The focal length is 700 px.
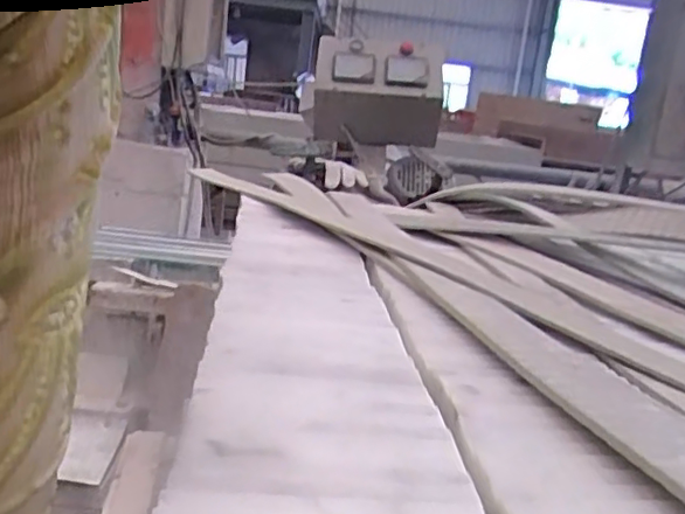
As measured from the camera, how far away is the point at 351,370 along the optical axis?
323 millimetres

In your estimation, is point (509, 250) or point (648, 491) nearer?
point (648, 491)

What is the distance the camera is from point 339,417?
0.272m

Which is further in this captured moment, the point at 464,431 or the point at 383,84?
the point at 383,84

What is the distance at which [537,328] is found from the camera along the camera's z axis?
1.232 feet

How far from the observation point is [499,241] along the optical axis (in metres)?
0.642

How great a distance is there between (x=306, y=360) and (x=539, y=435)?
0.110m

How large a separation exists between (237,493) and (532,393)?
14.9 centimetres

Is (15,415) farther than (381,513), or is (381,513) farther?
(381,513)

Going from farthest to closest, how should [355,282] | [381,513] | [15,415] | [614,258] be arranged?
[614,258] > [355,282] > [381,513] > [15,415]

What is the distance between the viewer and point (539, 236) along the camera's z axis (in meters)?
0.633

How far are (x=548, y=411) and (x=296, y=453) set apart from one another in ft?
0.376

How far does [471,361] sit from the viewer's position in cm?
34.6

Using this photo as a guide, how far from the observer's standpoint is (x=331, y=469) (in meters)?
0.236

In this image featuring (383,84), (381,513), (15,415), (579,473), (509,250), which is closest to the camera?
(15,415)

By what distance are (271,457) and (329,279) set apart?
24.5cm

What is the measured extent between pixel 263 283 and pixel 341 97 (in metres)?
0.934

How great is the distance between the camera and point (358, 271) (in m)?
0.511

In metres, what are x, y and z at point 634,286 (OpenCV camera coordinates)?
(0.223, 0.023, 0.532)

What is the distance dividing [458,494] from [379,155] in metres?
1.200

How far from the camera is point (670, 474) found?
0.759 feet

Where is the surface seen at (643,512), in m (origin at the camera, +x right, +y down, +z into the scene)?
(0.098, 0.083, 0.226)

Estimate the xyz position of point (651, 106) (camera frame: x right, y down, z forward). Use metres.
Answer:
(0.831, -0.404, 1.873)
